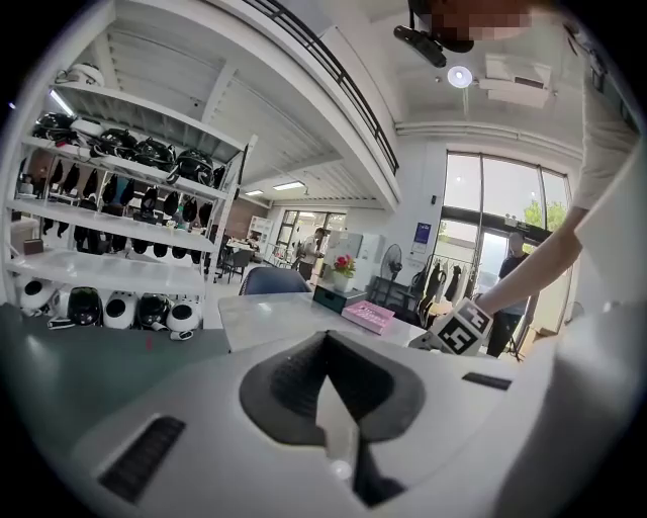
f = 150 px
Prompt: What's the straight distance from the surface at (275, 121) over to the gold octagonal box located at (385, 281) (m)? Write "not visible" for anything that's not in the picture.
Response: not visible

Prompt: In terms of depth, which comes first from the camera: the surface at (254, 214) or the dark box located at (339, 295)? Write "not visible" for anything that's not in the picture.
Response: the dark box located at (339, 295)

